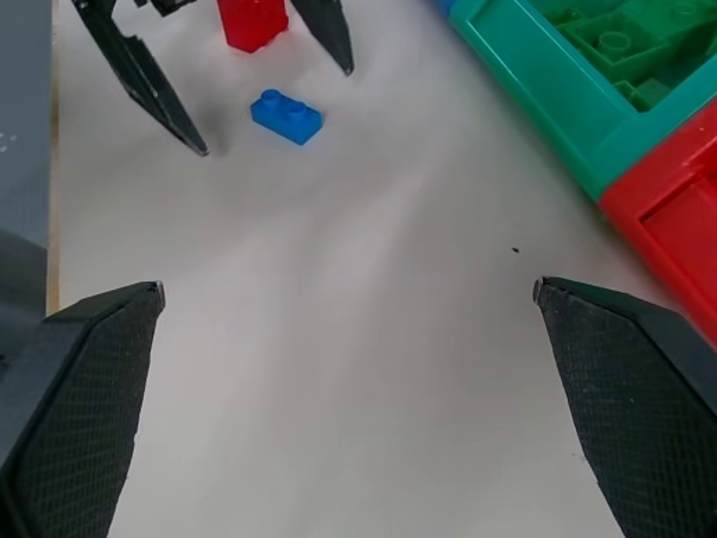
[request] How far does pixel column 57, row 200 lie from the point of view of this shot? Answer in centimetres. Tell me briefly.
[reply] The depth is 23.4 cm.
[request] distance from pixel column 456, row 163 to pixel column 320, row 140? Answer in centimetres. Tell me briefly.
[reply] Looks like 6.4 cm.
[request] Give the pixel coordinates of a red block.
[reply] column 254, row 6
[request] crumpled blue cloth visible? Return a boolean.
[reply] False
